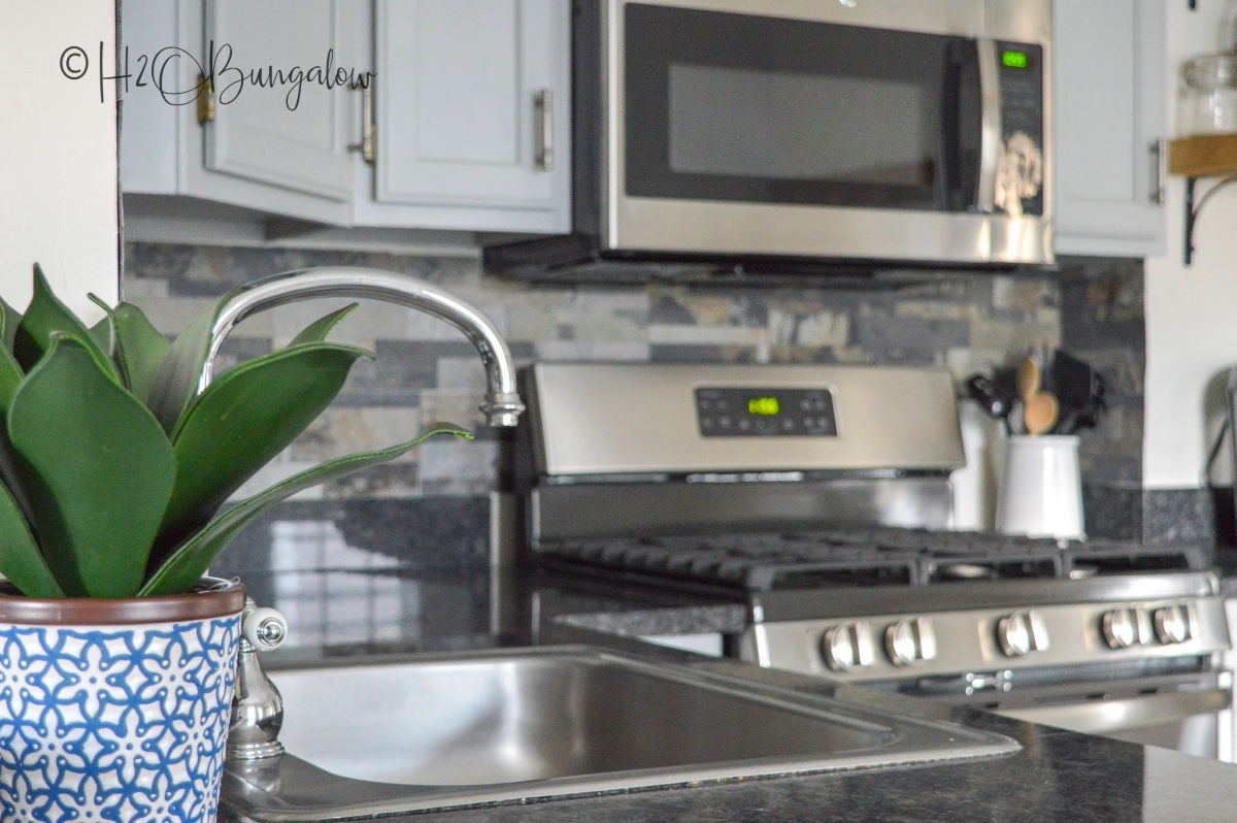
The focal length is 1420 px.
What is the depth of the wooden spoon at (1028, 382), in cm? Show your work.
Edges: (1026, 358), (1026, 402)
Real size across the line of sight ≈ 8.5 cm
Apparent size = 402 − 358 = 44 px
Distance from the camera = focal length × real size / apparent size = 1420 × 8.5 / 44 = 274.3 cm
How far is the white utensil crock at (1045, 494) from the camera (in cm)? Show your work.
Edges: (1040, 435), (1040, 537)
Real size across the line of sight ≈ 19.1 cm
Apparent size = 537 − 435 = 102 px
Distance from the camera = focal length × real size / apparent size = 1420 × 19.1 / 102 = 265.9 cm
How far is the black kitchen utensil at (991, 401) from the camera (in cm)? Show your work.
Edges: (968, 377), (1007, 417)
Real size across the line of sight ≈ 10.8 cm
Apparent size = √((1007 − 968)² + (417 − 377)²) = 56 px
Distance from the camera = focal length × real size / apparent size = 1420 × 10.8 / 56 = 273.9 cm
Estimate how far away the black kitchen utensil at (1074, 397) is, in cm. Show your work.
Edges: (1063, 350), (1063, 434)
Real size across the line of sight ≈ 16.4 cm
Apparent size = 434 − 350 = 84 px
Distance from the camera = focal length × real size / apparent size = 1420 × 16.4 / 84 = 277.2 cm
